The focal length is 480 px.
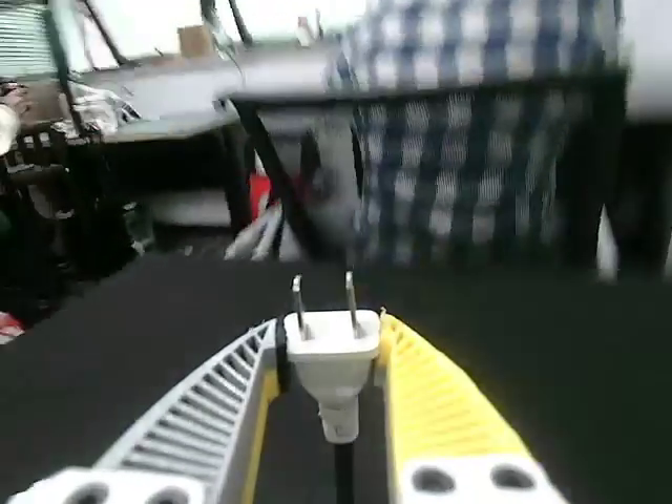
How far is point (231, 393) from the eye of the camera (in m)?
0.094

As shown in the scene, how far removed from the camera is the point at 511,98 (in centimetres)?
54.2

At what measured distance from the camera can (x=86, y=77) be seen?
7.304ft

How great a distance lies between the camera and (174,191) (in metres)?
2.139

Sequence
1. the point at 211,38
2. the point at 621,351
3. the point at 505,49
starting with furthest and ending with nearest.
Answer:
the point at 211,38 > the point at 505,49 > the point at 621,351

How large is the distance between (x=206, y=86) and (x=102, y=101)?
43.0 cm

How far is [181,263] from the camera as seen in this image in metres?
0.550

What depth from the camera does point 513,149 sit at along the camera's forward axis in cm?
57.8

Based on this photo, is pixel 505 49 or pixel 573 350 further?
pixel 505 49

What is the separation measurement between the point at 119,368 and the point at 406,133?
1.370 ft

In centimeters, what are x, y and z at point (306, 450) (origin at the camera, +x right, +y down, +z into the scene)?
(-1.1, 12.0, 27.9)

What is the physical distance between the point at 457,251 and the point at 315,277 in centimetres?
25.3

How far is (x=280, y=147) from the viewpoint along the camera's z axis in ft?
2.103

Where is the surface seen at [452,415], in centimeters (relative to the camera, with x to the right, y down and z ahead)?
(2.4, 3.2, 9.0)

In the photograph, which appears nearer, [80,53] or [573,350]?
[573,350]

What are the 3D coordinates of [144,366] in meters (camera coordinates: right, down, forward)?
(-0.141, 0.094, 0.374)

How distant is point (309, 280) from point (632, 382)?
277 millimetres

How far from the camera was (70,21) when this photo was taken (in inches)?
84.51

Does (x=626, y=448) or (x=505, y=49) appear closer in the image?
(x=626, y=448)

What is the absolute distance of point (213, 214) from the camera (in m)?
2.145

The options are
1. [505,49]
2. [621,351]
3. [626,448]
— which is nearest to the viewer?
[626,448]

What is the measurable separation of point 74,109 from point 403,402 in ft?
7.056

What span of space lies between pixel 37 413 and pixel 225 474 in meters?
0.330
